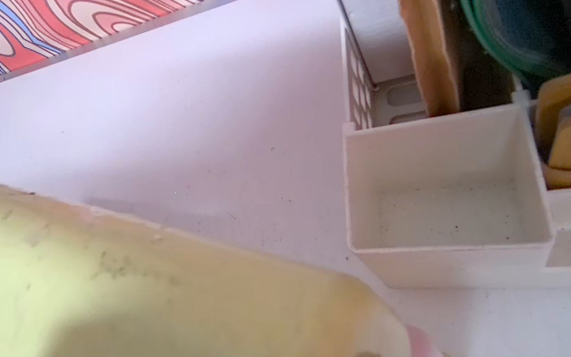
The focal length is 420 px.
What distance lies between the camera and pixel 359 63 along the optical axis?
30.2 cm

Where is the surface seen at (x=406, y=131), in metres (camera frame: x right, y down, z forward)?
(0.062, -0.024, 0.242)

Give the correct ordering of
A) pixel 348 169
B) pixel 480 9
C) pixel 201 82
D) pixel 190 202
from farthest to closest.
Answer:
pixel 201 82, pixel 190 202, pixel 348 169, pixel 480 9

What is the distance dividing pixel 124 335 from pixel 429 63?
0.169 m

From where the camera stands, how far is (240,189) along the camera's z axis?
370 mm

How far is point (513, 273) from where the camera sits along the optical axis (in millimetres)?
245

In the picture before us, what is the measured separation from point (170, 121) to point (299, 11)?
0.551 ft

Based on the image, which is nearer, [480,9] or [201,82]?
[480,9]

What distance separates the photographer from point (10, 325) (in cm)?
10.6

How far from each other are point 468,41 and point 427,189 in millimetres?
112

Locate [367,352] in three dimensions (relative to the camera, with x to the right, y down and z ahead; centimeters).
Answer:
(1.5, 3.3, 9.2)

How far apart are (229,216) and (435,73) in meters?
0.209

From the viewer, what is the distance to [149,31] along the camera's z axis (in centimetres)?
50.2

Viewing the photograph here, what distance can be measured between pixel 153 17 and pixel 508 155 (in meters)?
0.438

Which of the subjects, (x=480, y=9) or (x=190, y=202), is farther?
(x=190, y=202)

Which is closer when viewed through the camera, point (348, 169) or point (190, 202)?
point (348, 169)

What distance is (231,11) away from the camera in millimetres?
459

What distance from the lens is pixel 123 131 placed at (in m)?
0.456

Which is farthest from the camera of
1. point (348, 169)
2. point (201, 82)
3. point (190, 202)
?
point (201, 82)

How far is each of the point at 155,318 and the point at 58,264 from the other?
3.6 centimetres

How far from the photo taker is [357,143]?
249mm

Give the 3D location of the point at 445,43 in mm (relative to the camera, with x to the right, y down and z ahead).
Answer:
(65, -53, 189)

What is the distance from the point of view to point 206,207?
1.234 feet
